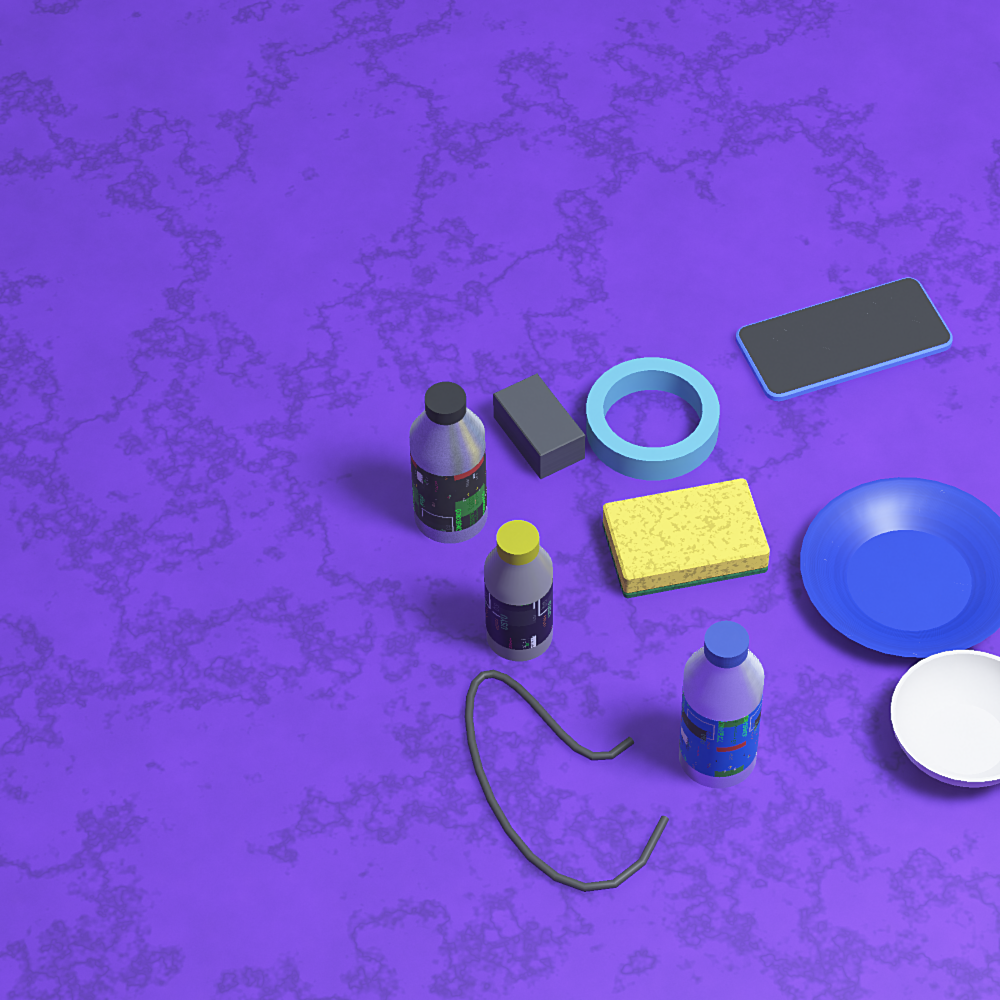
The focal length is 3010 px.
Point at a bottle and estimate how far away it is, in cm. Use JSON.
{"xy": [448, 467], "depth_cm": 217.3}
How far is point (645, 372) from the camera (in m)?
2.32
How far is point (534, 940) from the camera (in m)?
2.04
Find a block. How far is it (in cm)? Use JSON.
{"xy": [539, 426], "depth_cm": 227.5}
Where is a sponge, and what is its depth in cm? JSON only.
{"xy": [685, 538], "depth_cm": 221.4}
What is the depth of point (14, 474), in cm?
229.3
